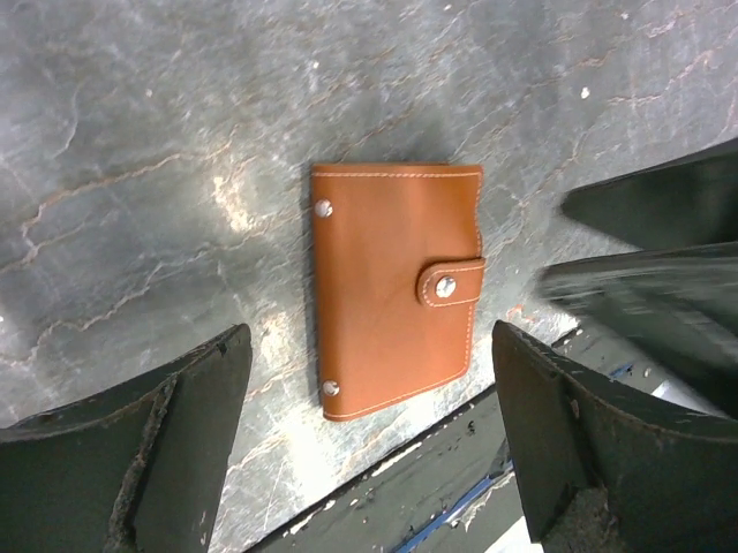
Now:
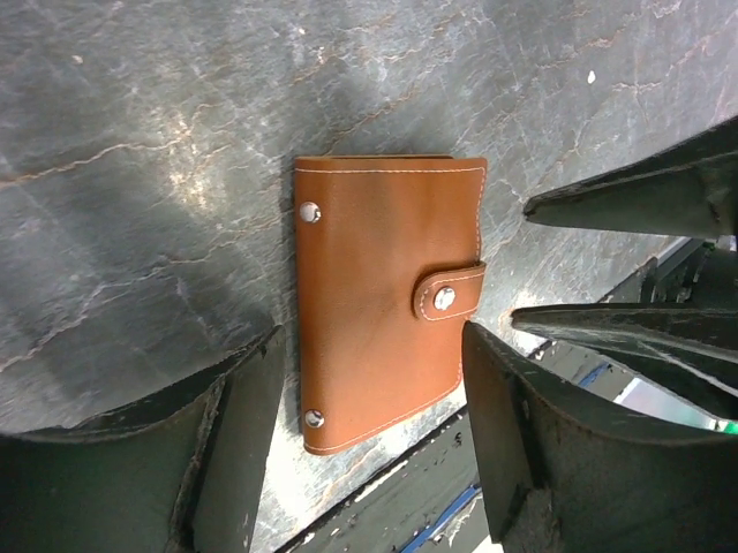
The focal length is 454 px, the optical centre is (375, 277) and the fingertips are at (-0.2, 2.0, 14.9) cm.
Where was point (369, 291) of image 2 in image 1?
[376, 278]
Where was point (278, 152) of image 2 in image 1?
[298, 161]
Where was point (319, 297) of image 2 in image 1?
[332, 282]
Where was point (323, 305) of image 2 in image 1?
[336, 289]
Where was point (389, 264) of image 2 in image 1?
[394, 255]
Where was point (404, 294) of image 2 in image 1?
[408, 282]
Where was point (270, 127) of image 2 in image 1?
[291, 140]
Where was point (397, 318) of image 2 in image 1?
[402, 303]
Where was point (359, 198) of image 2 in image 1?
[365, 198]
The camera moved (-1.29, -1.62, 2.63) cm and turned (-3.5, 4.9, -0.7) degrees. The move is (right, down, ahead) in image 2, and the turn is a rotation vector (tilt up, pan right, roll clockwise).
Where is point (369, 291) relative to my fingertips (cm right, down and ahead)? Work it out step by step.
In image 1: (376, 278)
Lens distortion: small
With the camera's turn undone = (376, 278) rotated by (3.5, -4.9, 0.7) degrees = (337, 250)
Disparity in y = 250 - 291 = -41 px
Pixels from centre = 250 - 277 = -27 px
Depth = (focal length · move down - pixels from centre · move ahead) / disparity = (454 · (-1.62) - (-27) · 2.63) / (-41) = (-735.48 - (-71.01)) / (-41) = -664.47 / (-41) = 16.2 cm
Right of the camera = (x - centre x) · depth / focal length = (369 - 375) · 16.2 / 454 = -0.2 cm
Down from the camera = (y - centre y) · depth / focal length = (291 - 277) · 16.2 / 454 = 0.5 cm
Offset = (right, down, depth) - fingertips = (-0.2, 0.5, 16.2) - (-0.2, 2.0, 14.9) = (0.0, -1.5, 1.3) cm
Between the fingers? no
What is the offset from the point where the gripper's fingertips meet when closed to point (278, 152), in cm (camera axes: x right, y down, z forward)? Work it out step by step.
In image 1: (298, 161)
Lens distortion: small
With the camera's turn undone = (298, 161) rotated by (3.5, -4.9, 0.7) degrees = (257, 127)
Disparity in y = 127 - 152 = -25 px
Pixels from centre = 127 - 277 = -150 px
Depth = (focal length · move down - pixels from centre · move ahead) / disparity = (454 · (-1.62) - (-150) · 2.63) / (-25) = (-735.48 - (-394.5)) / (-25) = -340.98 / (-25) = 13.6 cm
Right of the camera = (x - centre x) · depth / focal length = (278 - 375) · 13.6 / 454 = -2.9 cm
Down from the camera = (y - centre y) · depth / focal length = (152 - 277) · 13.6 / 454 = -3.7 cm
Offset = (right, down, depth) - fingertips = (-2.9, -3.7, 13.6) - (-0.2, 2.0, 14.9) = (-2.7, -5.7, -1.3) cm
Between the fingers? no
